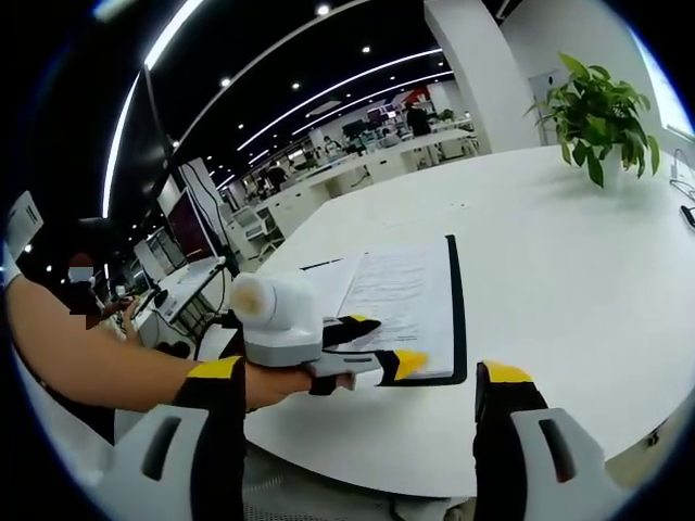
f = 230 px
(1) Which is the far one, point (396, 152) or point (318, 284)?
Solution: point (396, 152)
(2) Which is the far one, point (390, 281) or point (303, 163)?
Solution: point (303, 163)
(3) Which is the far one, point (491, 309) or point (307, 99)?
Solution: point (307, 99)
